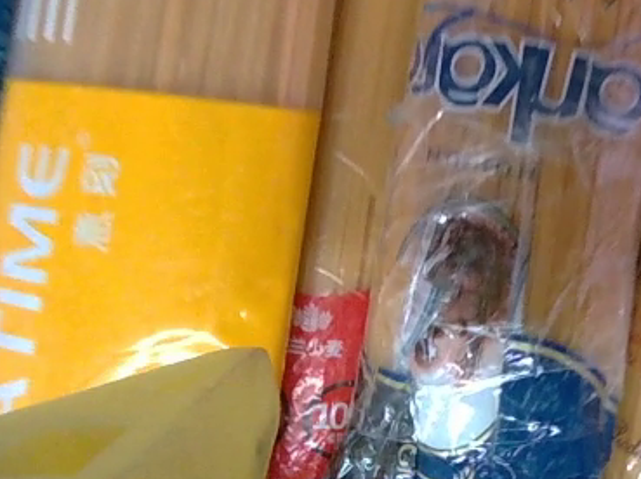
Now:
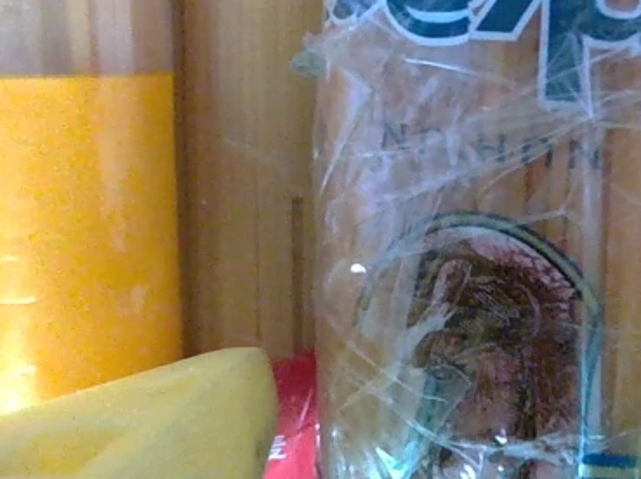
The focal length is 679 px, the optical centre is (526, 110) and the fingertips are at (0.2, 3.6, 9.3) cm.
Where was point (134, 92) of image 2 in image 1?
[302, 120]
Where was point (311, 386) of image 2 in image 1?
[364, 312]
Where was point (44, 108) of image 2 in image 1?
[258, 123]
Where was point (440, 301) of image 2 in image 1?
[445, 244]
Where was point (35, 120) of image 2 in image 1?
[253, 129]
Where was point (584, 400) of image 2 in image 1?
[514, 303]
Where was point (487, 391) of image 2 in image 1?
[463, 295]
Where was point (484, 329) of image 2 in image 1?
[466, 261]
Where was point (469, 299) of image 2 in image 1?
[460, 244]
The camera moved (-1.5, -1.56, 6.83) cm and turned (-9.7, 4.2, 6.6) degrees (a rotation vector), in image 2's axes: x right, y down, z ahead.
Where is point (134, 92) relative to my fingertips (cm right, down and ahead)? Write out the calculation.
Match in image 1: (302, 120)
Lens distortion: small
Without the rotation = (302, 120) rotated by (9.7, -4.2, -6.6) degrees = (239, 33)
Parallax in x = 239 - 134 = 105 px
Pixels from centre = 239 - 526 = -287 px
Depth = (focal length × move right - pixels from centre × move ahead) / parallax = (679 × (-1.5) - (-287) × 6.83) / 105 = (-1018.5 - (-1960.21)) / 105 = 941.71 / 105 = 9.0 cm
Right of the camera = (x - centre x) × depth / focal length = (134 - 526) × 9.0 / 679 = -5.2 cm
Down from the camera = (y - centre y) × depth / focal length = (92 - 110) × 9.0 / 679 = -0.2 cm
From the fingertips = (right, down, depth) - fingertips = (-5.2, -0.2, 9.0) - (0.2, 3.6, 9.3) = (-5.4, -3.8, -0.3) cm
Between the fingers? no
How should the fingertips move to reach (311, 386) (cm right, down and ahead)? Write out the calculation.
Match in image 1: (364, 312)
Lens distortion: small
Without the rotation = (364, 312) rotated by (9.7, -4.2, -6.6) degrees = (335, 214)
Parallax in y = 214 - 386 = -172 px
Pixels from centre = 214 - 110 = 104 px
Depth = (focal length × move down - pixels from centre × move ahead) / parallax = (679 × (-1.56) - 104 × 6.83) / (-172) = (-1059.24 - 710.32) / (-172) = -1769.56 / (-172) = 10.3 cm
Right of the camera = (x - centre x) × depth / focal length = (311 - 526) × 10.3 / 679 = -3.3 cm
Down from the camera = (y - centre y) × depth / focal length = (386 - 110) × 10.3 / 679 = 4.2 cm
From the fingertips = (right, down, depth) - fingertips = (-3.3, 4.2, 10.3) - (0.2, 3.6, 9.3) = (-3.5, 0.6, 1.0) cm
Between the fingers? maybe
